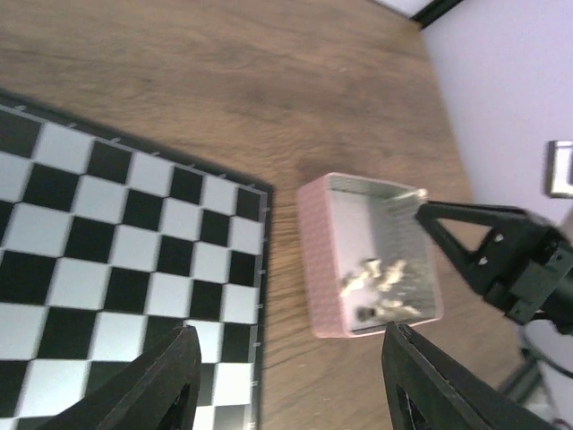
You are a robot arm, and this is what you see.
As far as I can tell, the spot at pixel (412, 239) is 47.2 cm from the camera.
Seen from the camera, of the spot at pixel (367, 292) and the spot at pixel (73, 226) the further one is the spot at pixel (367, 292).
The offset in depth of the spot at pixel (538, 179) relative to the spot at pixel (134, 303) is 39.0 cm.
The camera is separated from the spot at pixel (347, 133) by 49.5 cm.
From where the picture was taken, the spot at pixel (381, 81) is about 58.6 cm away.
